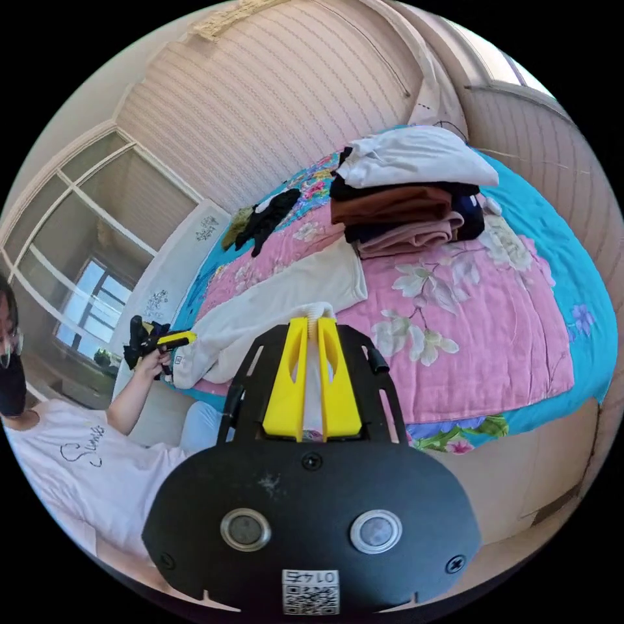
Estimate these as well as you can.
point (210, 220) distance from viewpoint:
161 centimetres
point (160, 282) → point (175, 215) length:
90 centimetres
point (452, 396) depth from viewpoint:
21 centimetres
